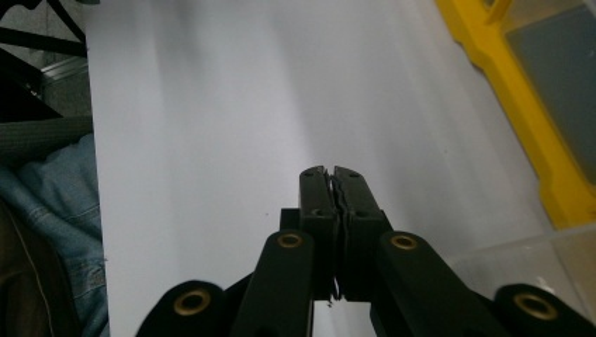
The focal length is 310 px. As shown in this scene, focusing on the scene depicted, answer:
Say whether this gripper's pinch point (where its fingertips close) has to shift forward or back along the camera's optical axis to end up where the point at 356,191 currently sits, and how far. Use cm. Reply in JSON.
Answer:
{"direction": "back", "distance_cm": 2.3}

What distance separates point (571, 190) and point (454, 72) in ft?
0.34

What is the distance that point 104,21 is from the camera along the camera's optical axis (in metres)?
0.31

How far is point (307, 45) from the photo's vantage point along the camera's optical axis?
0.25 m

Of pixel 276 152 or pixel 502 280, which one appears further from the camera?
pixel 276 152

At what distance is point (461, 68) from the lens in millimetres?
214

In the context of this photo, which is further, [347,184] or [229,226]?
[229,226]

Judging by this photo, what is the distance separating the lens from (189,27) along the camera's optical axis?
280 mm

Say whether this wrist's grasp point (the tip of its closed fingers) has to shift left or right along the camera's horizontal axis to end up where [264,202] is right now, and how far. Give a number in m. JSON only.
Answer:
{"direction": "left", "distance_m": 0.032}

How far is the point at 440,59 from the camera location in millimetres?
219

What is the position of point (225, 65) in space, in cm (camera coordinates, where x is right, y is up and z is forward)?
(-6.1, 8.8, 25.9)

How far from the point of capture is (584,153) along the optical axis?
154mm

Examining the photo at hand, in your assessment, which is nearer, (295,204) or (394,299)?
(394,299)

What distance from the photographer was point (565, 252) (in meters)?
0.17

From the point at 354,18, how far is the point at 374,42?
0.03 meters

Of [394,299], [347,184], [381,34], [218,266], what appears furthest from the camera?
[381,34]

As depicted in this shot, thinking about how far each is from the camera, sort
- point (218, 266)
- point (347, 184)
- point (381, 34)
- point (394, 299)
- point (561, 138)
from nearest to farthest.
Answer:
point (394, 299)
point (347, 184)
point (561, 138)
point (218, 266)
point (381, 34)

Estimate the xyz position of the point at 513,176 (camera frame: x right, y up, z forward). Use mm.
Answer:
(134, -5, 188)

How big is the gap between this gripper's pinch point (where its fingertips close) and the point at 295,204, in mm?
103

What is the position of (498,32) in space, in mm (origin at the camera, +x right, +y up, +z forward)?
(126, 85, 190)

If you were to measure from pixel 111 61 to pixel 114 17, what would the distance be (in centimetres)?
5.3

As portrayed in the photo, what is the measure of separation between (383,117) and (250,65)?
117mm

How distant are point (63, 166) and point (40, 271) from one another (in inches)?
4.84

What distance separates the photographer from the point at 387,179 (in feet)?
0.67

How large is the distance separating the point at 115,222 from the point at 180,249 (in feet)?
0.21

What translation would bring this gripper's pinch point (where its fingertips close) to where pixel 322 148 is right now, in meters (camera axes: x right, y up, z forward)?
(0.009, 0.021, 0.108)

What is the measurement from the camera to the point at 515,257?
175mm
